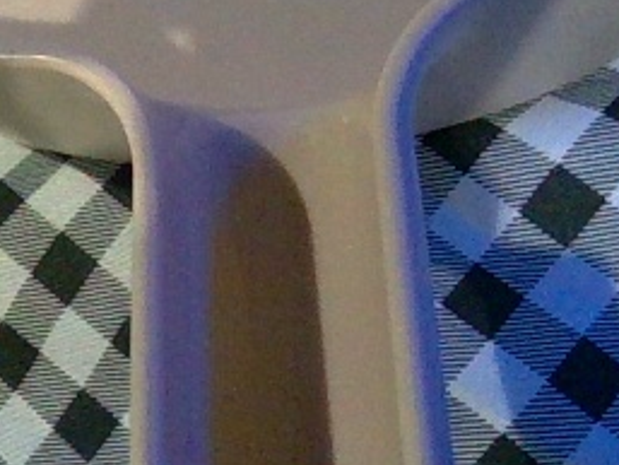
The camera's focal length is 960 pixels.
depth reading for point 39,186: 7.0 in.
the dustpan handle at 299,442 camera depth: 3.7 in.
lens-to-point 603,326 distance: 6.2 in.
camera-to-point 220,131 distance: 4.4 in.
farther target (point 545,222, point 59,59): Point 545,222.
